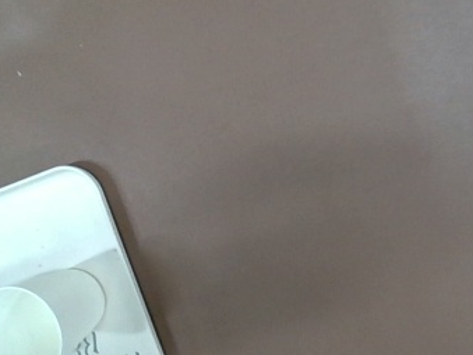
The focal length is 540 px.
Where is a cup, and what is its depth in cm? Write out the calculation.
Pixel: (27, 324)
Endpoints: (4, 286), (70, 352)
Apparent span = √((70 − 4)² + (352 − 286)²) = 93 px
True span ≈ 7.4 cm
Depth = focal length × true span / apparent span = 540 × 7.4 / 93 = 43.0 cm
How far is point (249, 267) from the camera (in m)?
0.452
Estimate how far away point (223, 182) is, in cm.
44.8
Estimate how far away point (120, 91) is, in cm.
45.4
